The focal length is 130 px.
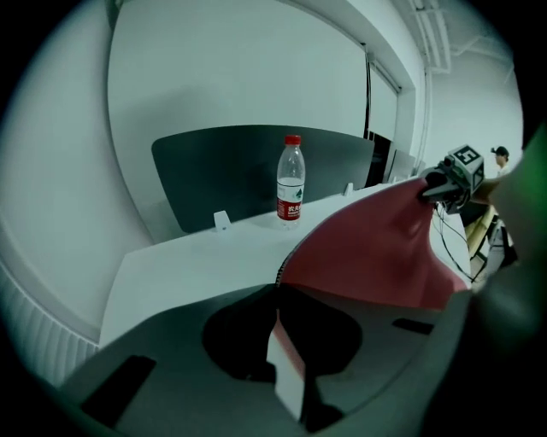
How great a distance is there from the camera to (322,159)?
39.2 cm

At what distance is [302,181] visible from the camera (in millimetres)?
277

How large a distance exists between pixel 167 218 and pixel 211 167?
328 mm

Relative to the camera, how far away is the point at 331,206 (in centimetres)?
46.1

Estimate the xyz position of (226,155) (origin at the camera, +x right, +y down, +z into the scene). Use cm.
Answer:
(-11.1, -14.5, 26.2)

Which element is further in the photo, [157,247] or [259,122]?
[259,122]

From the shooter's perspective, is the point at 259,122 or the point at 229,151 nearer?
the point at 229,151

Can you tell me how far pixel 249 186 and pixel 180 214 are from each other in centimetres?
19.2

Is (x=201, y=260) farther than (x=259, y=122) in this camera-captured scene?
No

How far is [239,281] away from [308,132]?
411 mm

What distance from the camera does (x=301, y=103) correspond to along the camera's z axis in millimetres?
429

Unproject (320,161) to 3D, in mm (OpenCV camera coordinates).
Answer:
(148, -193, 393)

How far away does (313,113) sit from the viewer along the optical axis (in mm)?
476

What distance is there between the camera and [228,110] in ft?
1.112

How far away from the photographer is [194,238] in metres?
0.318

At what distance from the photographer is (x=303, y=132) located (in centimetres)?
31.4

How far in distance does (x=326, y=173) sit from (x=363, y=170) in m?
0.267

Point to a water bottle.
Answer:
[290, 192]
